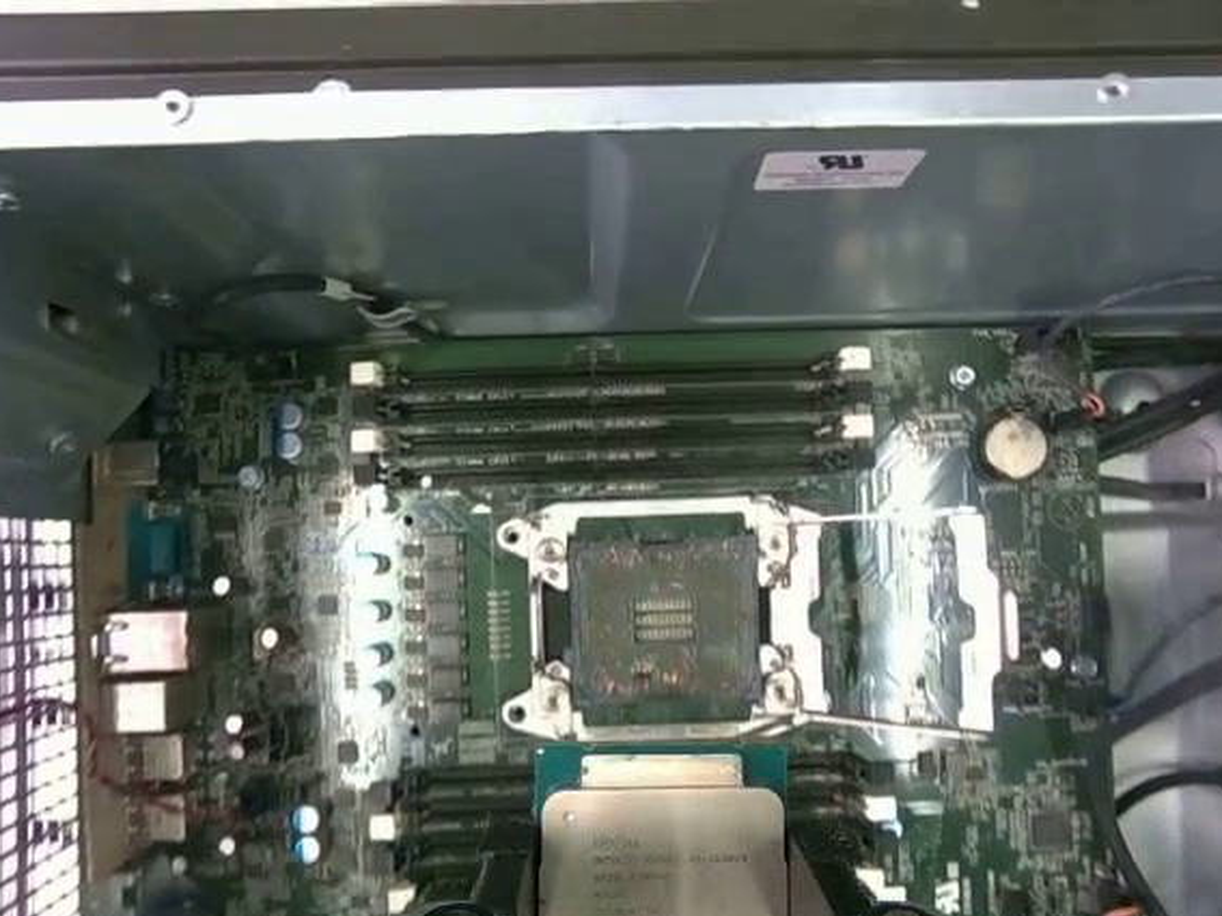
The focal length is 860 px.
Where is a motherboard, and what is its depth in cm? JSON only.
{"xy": [248, 542], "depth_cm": 27.1}
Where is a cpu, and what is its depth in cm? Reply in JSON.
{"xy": [662, 889], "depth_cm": 15.0}
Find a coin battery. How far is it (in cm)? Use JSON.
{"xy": [1016, 442], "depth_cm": 27.0}
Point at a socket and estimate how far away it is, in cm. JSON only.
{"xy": [662, 621], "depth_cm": 26.9}
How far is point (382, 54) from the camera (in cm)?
12.3
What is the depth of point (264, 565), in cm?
27.1
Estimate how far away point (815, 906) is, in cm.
12.8
